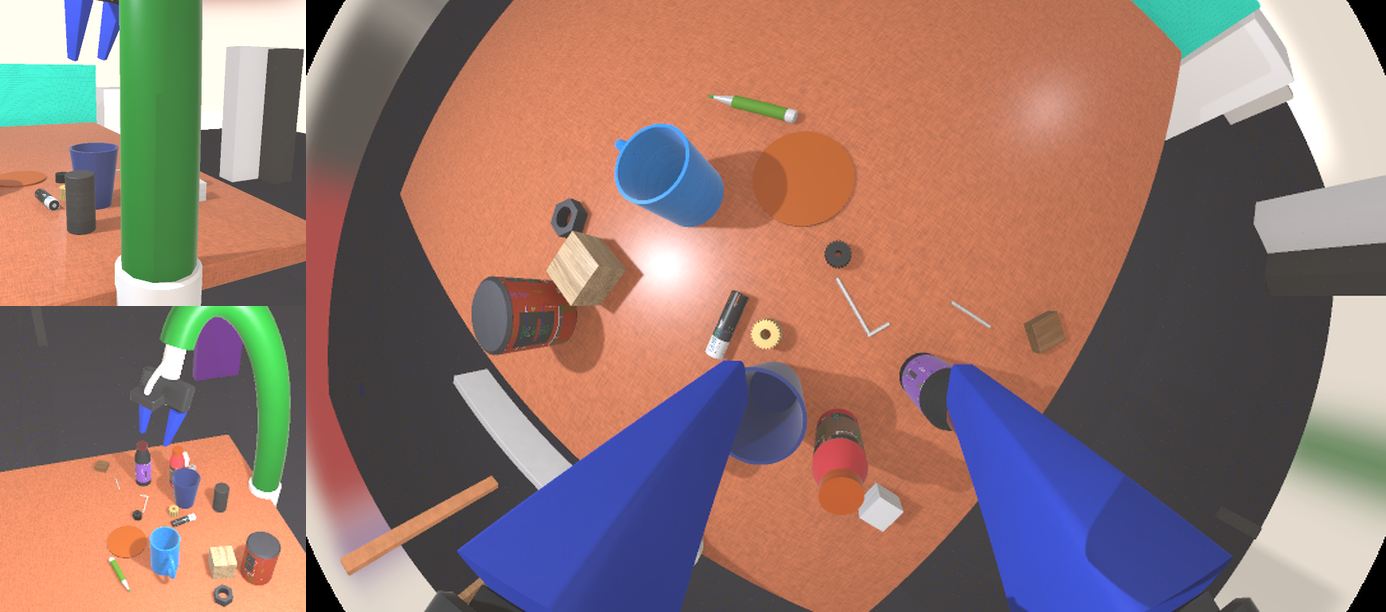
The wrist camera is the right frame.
**Give the horizontal offset in the image from the fingertips to the hex key at pixel <858, 314>. No need to be exact.**
10 millimeters to the right

**How much space is there between your fingertips and the cup at pixel <771, 416>?
[A] 335 millimeters
[B] 168 millimeters
[C] 237 millimeters
[D] 471 millimeters**
C

**on the wrist cam picture how far up or down is the bottle at pixel <927, 387> from where the fingers aim
[A] 71 millimeters down
[B] 71 millimeters up**
A

**Along the approach axis only, how far from the fingertips to the driver bit at pixel <971, 314>?
[A] 888 millimeters
[B] 222 millimeters
[C] 444 millimeters
[D] 111 millimeters**
B

**Relative to my fingertips, how far to the side is the battery at pixel <726, 324>?
[A] 110 millimeters to the left
[B] 110 millimeters to the right**
A

**How big is the sideways gap from the hand to the bottle at pixel <927, 387>, and which way?
[A] 58 millimeters to the right
[B] 58 millimeters to the left**
A

